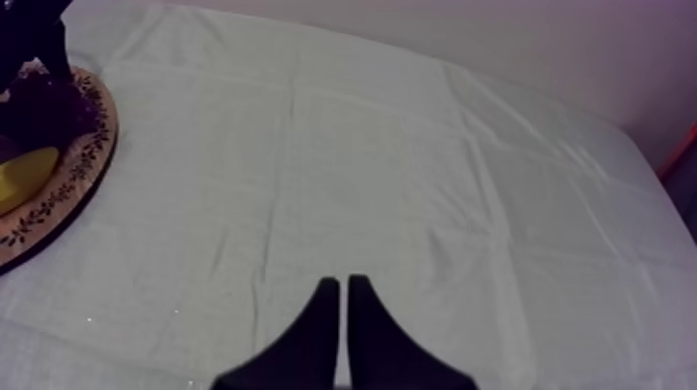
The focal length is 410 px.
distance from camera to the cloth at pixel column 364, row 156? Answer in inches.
16.2 in
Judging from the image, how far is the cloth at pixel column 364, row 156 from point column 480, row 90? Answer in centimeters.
27.5 cm
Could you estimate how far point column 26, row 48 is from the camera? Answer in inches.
9.6 in
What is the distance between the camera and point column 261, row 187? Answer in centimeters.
34.9 cm
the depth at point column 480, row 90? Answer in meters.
0.581 m
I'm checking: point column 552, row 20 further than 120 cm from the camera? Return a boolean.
false
